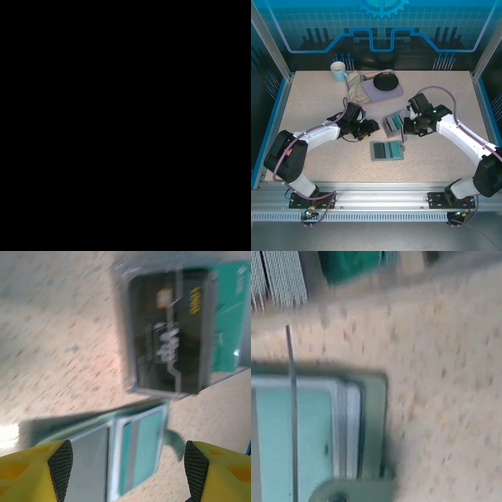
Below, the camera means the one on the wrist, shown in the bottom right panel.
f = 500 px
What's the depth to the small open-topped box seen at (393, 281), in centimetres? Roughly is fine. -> ~22 cm
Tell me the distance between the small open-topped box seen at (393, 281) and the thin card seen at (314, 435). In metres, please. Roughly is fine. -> ~0.08 m
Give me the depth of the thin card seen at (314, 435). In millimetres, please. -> ~224 mm
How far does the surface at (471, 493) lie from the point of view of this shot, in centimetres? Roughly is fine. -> ~23 cm
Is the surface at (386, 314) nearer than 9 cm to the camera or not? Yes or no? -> No
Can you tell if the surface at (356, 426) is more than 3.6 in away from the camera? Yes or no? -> Yes
